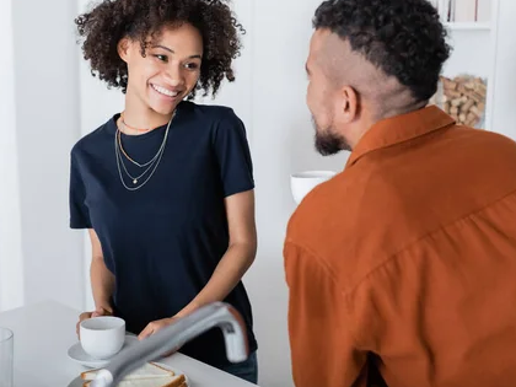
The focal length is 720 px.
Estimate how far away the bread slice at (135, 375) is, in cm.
129.9
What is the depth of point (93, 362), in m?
1.40
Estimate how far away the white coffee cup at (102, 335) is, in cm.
137.7
